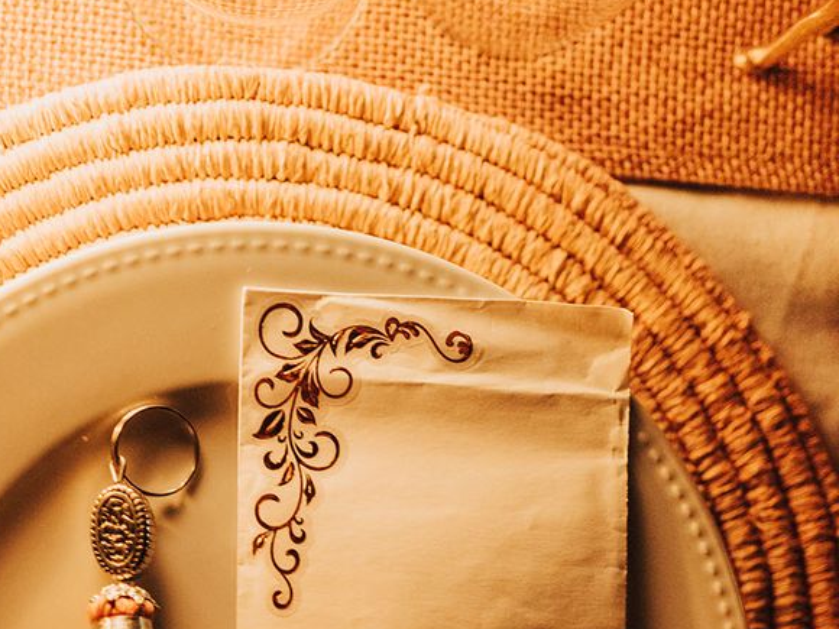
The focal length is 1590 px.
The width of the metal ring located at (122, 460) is 2.4 cm.
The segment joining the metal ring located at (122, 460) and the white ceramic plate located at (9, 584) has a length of 4.6 cm.
